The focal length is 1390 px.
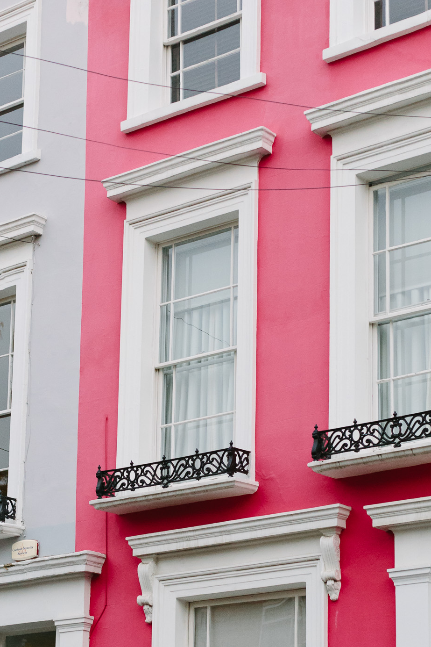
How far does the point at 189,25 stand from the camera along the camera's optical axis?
13.6 meters

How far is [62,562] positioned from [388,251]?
13.0ft

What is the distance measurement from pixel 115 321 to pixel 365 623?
3.96 m

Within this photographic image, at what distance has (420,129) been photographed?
36.5ft

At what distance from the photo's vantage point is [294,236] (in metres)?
11.7

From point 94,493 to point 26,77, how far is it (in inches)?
184

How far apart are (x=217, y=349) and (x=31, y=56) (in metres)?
4.26

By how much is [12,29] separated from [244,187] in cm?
422

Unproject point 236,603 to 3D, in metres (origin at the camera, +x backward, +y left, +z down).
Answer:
(-11.38, -0.18, 2.31)

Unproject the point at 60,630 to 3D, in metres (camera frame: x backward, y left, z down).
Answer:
(-12.21, 1.37, 2.73)

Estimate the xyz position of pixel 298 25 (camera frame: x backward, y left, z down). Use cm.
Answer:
(-1239, -72, -260)

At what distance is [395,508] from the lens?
10.2m

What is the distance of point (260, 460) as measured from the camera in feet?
37.3

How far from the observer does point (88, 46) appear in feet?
46.3

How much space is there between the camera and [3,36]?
15146 millimetres

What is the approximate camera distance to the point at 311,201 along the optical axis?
38.5 ft

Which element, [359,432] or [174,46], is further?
[174,46]

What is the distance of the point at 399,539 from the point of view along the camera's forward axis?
1030 centimetres

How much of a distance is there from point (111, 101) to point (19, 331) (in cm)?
242

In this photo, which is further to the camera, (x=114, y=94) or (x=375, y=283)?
(x=114, y=94)

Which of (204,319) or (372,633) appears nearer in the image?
(372,633)
